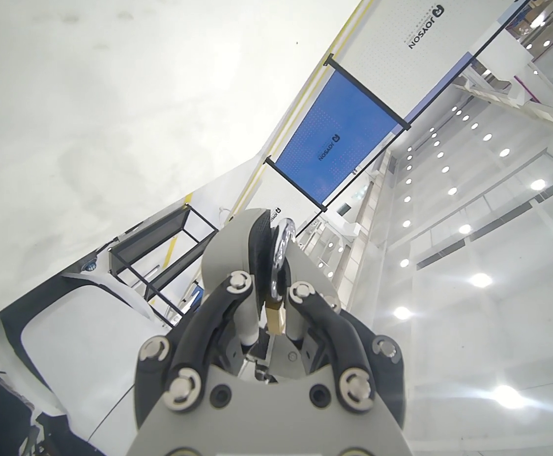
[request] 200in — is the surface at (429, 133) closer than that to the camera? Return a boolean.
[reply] false
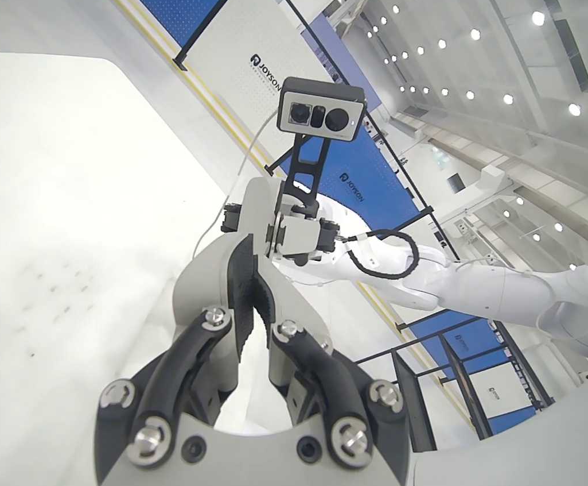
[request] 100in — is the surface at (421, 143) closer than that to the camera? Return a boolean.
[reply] false
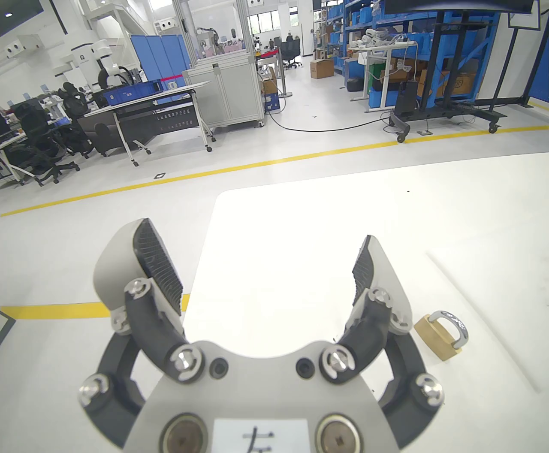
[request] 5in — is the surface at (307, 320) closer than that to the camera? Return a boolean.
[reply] false
